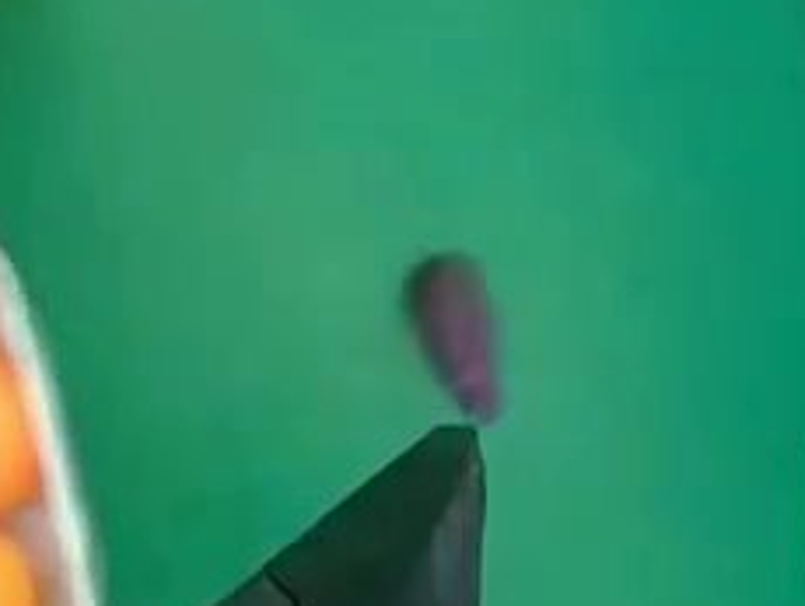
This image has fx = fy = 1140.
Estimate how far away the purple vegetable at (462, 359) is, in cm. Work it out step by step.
True size ≈ 5.8 cm
Edges: (437, 256), (477, 419)
Apparent size = √((477 - 437)² + (419 - 256)²) = 168 px
Depth = focal length · true size / apparent size = 1140 · 5.8 / 168 = 39.4 cm
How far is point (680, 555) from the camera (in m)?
0.415
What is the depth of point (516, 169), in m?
0.420
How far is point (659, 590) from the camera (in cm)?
41.1
